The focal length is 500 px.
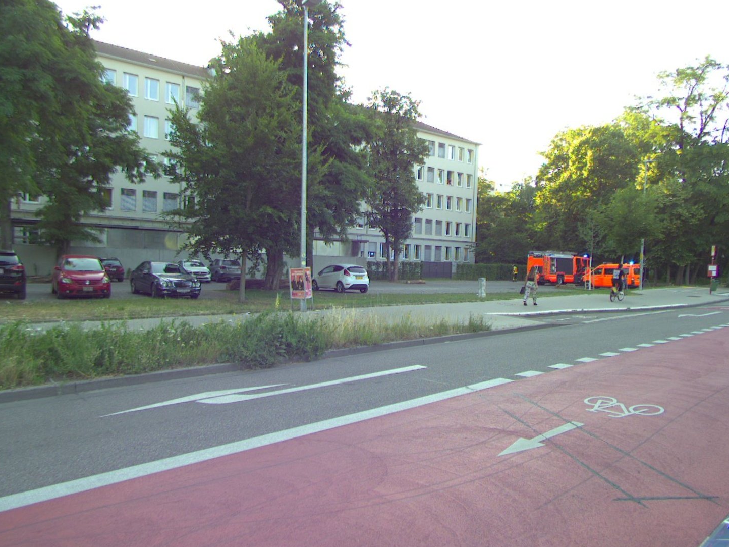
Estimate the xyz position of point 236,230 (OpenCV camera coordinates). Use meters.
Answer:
(-4.30, -1.38, 16.59)

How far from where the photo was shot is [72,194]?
3001 centimetres

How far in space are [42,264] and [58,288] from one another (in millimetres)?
16395

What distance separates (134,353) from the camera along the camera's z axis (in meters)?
7.02

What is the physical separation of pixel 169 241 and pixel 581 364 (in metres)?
32.8

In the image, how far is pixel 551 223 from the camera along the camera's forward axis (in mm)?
67603

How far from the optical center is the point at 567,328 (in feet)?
45.5

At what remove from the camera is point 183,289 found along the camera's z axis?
62.3ft

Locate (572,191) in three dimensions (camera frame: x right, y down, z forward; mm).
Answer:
(24596, -9377, 60862)

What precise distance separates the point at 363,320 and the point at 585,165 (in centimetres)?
5775

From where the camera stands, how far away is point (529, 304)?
20.2 metres

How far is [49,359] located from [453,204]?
62733 mm

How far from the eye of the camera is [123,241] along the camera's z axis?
1337 inches

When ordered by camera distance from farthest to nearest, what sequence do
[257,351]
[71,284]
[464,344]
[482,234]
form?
[482,234]
[71,284]
[464,344]
[257,351]

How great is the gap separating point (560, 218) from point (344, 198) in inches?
2031

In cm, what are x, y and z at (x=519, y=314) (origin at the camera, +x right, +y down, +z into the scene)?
(522, 132, 1729)

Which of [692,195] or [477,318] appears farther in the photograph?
[692,195]

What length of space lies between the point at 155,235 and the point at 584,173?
48.4 m

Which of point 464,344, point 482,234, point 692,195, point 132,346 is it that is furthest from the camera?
point 482,234

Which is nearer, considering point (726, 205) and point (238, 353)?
point (238, 353)

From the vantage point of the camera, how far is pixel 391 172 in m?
42.2

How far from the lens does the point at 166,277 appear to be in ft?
62.3

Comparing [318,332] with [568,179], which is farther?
[568,179]
